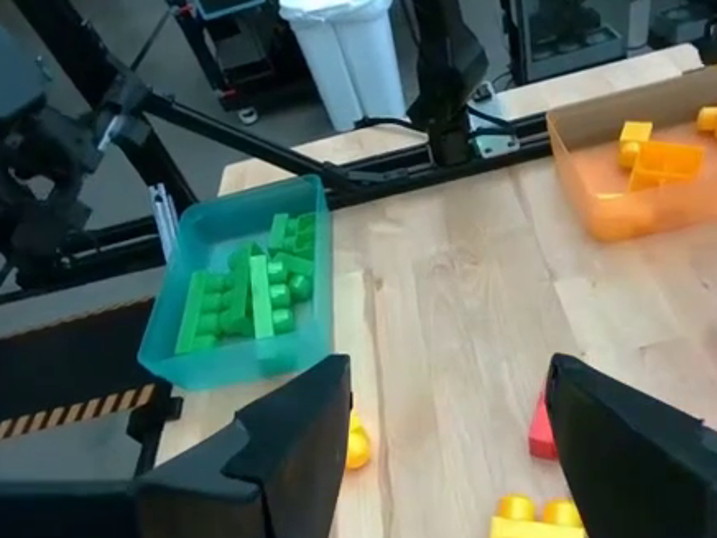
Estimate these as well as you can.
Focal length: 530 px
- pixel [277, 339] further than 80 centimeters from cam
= No.
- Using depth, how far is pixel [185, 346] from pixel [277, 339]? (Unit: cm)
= 12.9
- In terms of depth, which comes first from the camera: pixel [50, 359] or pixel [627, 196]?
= pixel [627, 196]
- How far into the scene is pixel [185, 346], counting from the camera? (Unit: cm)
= 58.0
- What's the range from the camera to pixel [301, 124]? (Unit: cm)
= 265.7
